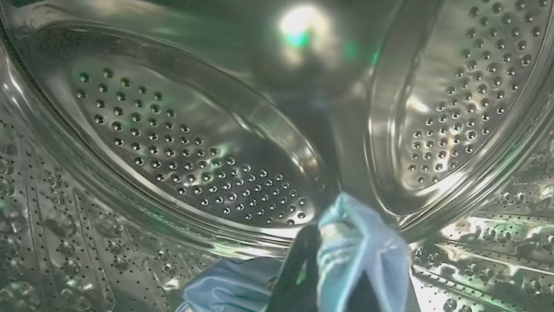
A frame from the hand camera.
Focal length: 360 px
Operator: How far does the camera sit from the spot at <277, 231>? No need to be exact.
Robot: Approximately 17 inches
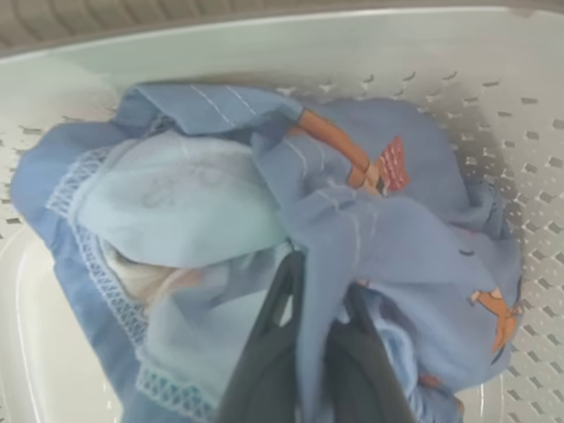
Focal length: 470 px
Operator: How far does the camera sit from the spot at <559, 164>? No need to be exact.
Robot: Approximately 6 inches
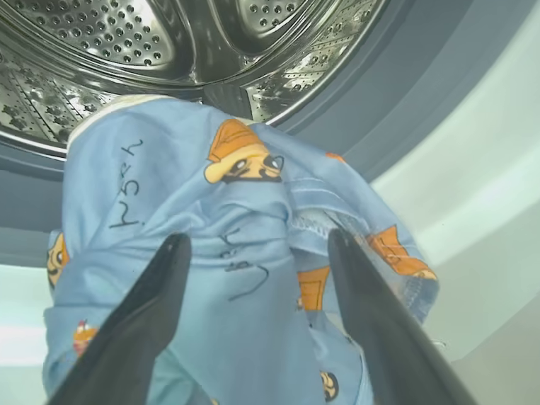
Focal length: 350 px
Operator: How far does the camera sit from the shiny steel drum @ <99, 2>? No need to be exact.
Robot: Approximately 16 inches
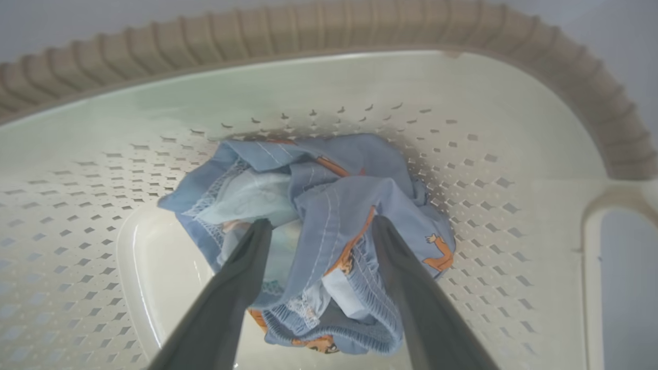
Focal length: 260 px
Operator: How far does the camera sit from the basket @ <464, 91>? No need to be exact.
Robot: Approximately 3 inches
